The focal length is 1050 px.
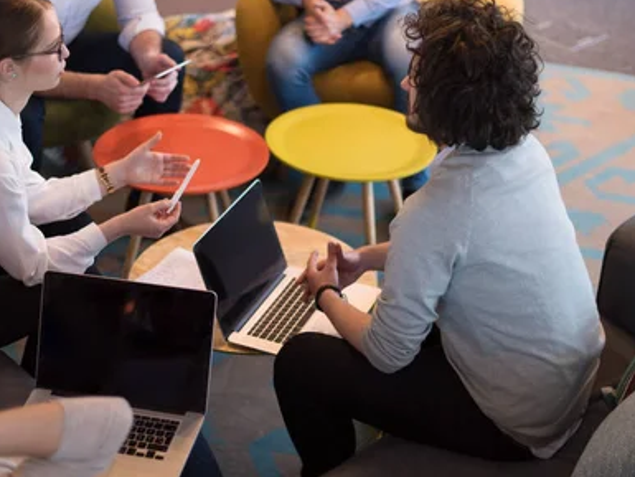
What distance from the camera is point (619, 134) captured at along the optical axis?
4.02 meters

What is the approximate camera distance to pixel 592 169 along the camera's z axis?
379cm

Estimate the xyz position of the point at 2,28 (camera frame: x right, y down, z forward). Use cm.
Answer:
(-65, -43, 215)

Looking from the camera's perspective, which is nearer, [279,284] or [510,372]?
[510,372]

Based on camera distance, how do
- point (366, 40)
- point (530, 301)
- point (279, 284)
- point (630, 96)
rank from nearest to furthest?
point (530, 301), point (279, 284), point (366, 40), point (630, 96)

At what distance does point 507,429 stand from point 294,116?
1473mm

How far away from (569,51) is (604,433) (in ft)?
10.6

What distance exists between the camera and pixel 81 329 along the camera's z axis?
1900mm

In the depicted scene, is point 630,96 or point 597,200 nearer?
point 597,200

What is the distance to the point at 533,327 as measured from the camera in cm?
189

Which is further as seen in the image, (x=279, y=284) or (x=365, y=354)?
(x=279, y=284)

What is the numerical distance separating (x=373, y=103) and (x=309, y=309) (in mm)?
1326

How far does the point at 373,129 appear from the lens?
3123 mm

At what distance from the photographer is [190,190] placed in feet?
8.83

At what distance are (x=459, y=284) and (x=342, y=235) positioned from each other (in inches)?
59.1

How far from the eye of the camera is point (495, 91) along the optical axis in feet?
5.92

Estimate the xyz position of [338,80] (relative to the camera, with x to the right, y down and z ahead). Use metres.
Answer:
(0.07, -0.52, 3.49)

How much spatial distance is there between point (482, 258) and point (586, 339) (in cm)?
28

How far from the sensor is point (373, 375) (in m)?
2.04

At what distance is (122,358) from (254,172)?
1.03m

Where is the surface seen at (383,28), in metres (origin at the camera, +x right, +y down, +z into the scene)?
(0.22, -0.70, 3.52)

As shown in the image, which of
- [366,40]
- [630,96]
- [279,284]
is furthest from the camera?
[630,96]

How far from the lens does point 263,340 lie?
7.20ft
